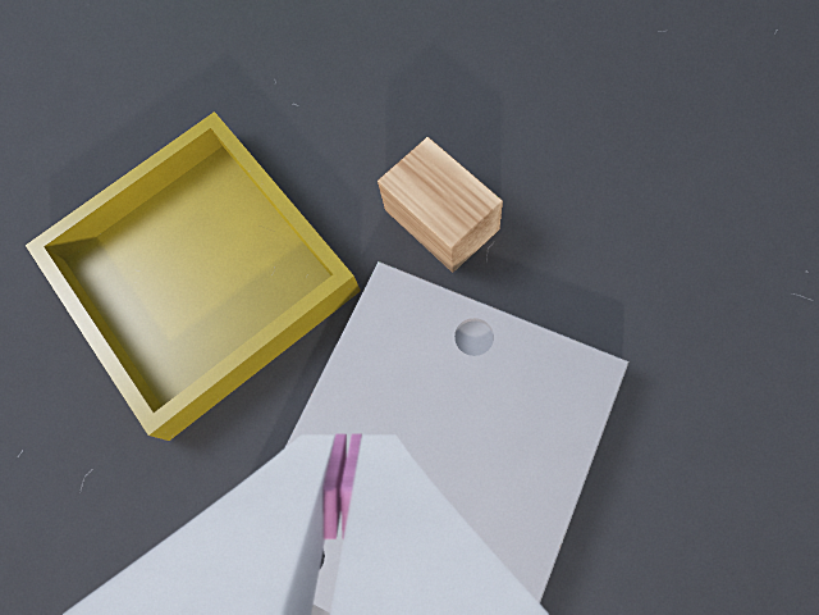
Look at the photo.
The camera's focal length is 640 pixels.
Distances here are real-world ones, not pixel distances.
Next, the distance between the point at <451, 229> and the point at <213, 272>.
101 mm
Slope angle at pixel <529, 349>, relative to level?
0°
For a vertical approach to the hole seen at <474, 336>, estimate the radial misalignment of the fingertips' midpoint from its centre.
59 mm
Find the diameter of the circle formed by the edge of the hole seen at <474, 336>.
15 mm
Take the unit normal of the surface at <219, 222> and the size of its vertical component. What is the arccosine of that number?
0°
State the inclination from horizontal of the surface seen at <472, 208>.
0°
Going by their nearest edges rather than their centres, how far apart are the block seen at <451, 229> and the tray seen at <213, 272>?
30 mm
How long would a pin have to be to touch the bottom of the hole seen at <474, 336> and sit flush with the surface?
4 mm
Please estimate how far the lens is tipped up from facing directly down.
19°
